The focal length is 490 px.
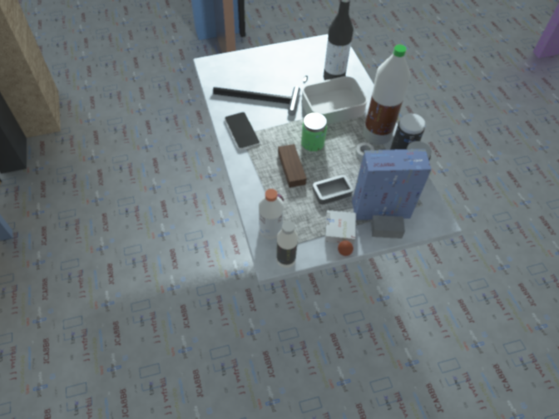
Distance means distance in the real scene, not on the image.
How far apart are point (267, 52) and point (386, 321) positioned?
123.6cm

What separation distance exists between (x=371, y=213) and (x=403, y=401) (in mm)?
1035

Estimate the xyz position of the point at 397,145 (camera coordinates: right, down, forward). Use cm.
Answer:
(33.2, -18.0, 141.3)

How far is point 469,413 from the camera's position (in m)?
1.96

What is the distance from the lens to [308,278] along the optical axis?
2.28 metres

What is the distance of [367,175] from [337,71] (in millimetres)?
563

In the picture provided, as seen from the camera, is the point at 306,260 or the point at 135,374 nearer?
the point at 306,260

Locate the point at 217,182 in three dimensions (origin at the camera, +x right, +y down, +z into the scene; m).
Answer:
(-0.328, -0.143, 2.590)

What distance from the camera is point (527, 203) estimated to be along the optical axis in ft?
8.39

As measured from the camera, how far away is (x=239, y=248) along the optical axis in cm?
236.3

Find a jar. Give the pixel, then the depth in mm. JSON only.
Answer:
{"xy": [314, 132], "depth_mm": 1409}

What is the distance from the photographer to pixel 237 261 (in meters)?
2.32

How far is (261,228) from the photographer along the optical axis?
127.2 centimetres

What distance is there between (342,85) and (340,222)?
54.4 centimetres

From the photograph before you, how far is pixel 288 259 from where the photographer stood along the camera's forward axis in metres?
1.22

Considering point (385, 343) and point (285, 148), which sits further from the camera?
point (385, 343)

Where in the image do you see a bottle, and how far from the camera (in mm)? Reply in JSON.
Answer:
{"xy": [387, 97], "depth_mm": 1347}

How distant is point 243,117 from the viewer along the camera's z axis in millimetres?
1540

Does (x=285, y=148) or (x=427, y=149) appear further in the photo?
(x=285, y=148)

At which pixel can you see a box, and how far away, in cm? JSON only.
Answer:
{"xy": [340, 227], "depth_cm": 128.9}
